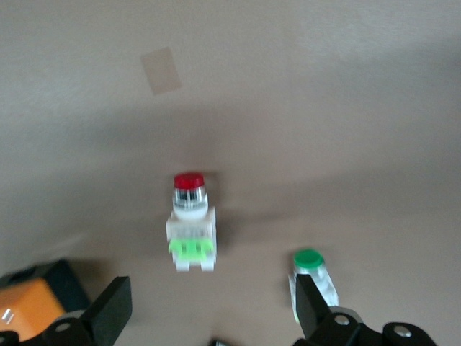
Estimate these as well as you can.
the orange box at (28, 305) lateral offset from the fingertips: 6 in left
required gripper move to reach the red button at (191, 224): 1 in left, 1 in up and 2 in forward
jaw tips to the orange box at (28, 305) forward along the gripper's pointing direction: 2 in
